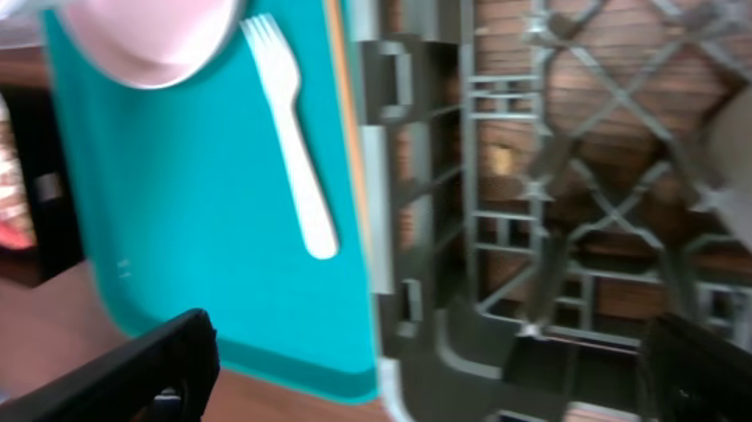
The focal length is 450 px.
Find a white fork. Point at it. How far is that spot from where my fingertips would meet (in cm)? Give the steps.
Where the fingertips would meet: at (427, 335), depth ~ 9.5 cm
White fork: at (276, 64), depth ~ 28.3 cm
Forward = object depth - fingertip depth = 28.3 - 9.5 = 18.8 cm
Right of the fingertips ~ -9.5 cm
Down from the fingertips ~ -10.0 cm
Total distance = sqrt(forward**2 + right**2 + down**2) = sqrt(18.8**2 + (-9.5)**2 + (-10.0)**2) = 23.3 cm
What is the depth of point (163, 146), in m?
0.349
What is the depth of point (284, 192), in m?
0.312
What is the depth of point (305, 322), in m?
0.334
